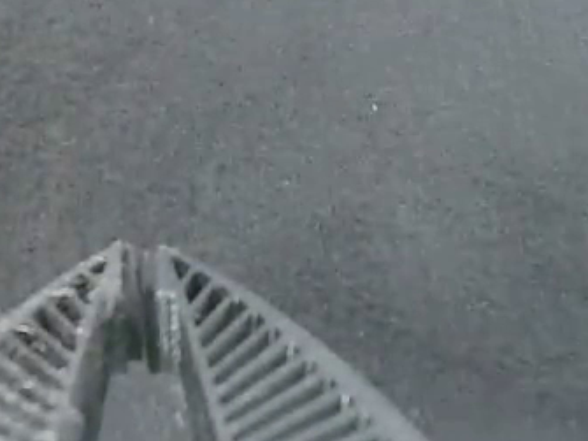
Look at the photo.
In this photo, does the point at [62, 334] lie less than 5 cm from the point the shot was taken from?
No
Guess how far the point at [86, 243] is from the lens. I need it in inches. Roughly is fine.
That's 7 in.
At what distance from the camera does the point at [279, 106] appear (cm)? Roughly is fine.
Around 21 cm.
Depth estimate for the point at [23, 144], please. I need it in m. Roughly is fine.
Depth: 0.19 m.
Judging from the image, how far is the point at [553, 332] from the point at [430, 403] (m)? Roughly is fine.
Best guess: 0.03 m.
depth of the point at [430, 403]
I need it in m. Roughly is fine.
The point at [430, 403] sits about 0.18 m away.
